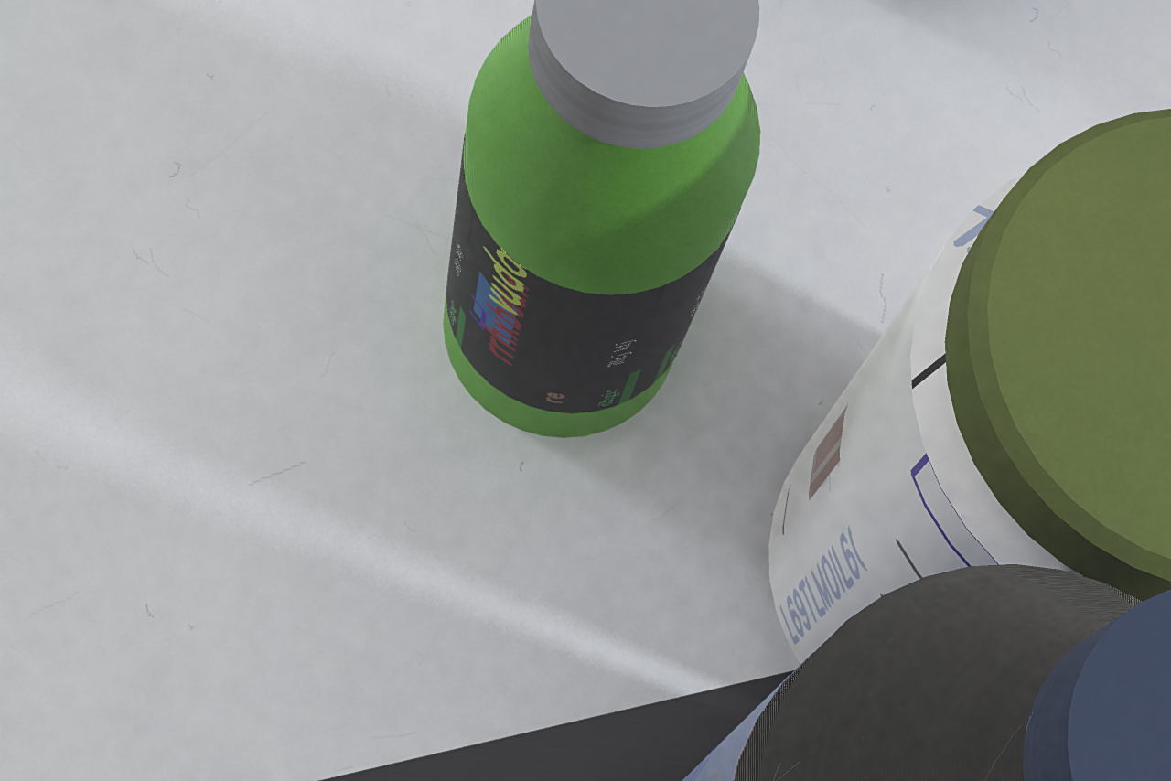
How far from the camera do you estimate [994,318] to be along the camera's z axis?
0.891 ft

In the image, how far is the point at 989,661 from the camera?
220mm

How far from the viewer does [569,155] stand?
30.1 centimetres

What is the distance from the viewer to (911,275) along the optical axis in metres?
0.414

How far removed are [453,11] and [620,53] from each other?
145mm

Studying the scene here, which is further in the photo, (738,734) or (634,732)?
(634,732)

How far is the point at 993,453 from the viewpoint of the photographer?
272 millimetres

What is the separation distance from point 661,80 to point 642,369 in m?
0.094

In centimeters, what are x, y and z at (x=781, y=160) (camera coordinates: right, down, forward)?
(3.8, -4.5, 41.9)

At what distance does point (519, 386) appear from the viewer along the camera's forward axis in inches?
14.76

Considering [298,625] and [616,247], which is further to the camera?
[298,625]

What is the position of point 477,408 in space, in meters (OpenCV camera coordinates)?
(-0.020, 0.003, 0.397)

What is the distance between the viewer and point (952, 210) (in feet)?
1.377

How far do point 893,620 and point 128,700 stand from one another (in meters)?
0.176

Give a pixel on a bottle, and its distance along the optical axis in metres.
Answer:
(596,203), 0.306 metres

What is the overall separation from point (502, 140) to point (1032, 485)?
0.093 metres

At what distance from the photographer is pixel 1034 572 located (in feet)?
0.815

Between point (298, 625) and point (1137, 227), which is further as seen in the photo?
point (298, 625)
